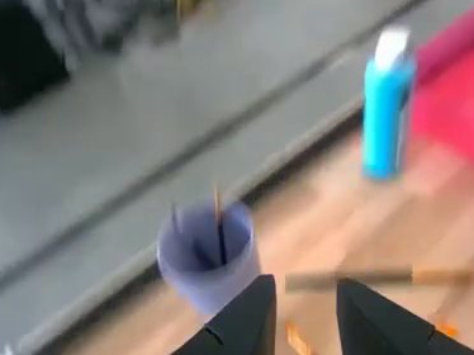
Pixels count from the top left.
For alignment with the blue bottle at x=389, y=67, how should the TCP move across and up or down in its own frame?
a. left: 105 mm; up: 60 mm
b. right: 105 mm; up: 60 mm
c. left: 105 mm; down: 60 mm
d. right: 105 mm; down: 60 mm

b

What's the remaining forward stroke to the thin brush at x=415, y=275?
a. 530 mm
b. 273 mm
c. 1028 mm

b

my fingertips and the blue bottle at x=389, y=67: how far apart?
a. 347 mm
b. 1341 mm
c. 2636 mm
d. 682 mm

a

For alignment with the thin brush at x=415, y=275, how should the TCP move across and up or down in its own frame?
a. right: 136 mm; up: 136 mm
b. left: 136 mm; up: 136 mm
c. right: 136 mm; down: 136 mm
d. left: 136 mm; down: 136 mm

c

